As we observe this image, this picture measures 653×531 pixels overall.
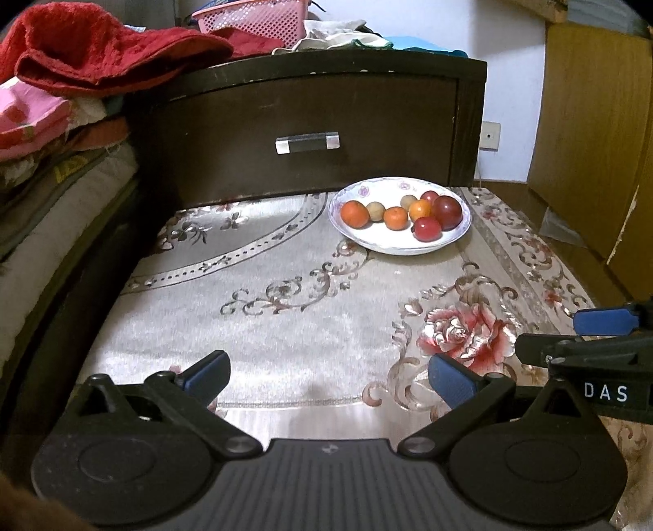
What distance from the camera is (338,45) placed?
0.349 meters

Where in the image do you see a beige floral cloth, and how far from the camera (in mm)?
[286, 327], 283 mm

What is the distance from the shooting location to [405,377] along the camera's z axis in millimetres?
234

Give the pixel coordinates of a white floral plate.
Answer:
(392, 245)

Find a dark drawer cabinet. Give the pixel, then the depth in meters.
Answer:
[306, 135], 0.397 meters

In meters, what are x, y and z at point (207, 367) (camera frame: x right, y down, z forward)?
(-0.049, 0.034, 0.112)

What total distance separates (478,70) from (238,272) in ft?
1.439

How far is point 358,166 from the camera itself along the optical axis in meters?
0.436

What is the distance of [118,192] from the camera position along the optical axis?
366 millimetres

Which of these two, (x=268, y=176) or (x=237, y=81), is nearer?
(x=237, y=81)

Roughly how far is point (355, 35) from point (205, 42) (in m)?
0.232

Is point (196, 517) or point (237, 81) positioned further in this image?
point (237, 81)

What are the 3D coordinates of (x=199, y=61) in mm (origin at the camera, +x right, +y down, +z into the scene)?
(-186, -319, 323)

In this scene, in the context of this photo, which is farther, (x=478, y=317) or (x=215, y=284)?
(x=215, y=284)

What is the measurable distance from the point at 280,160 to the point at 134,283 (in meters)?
0.273

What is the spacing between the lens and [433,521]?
0.037 meters

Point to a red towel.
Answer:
(94,53)

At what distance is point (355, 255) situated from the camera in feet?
1.166

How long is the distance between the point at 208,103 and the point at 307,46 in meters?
0.170

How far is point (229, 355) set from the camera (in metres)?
0.261

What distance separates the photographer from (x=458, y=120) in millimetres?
379
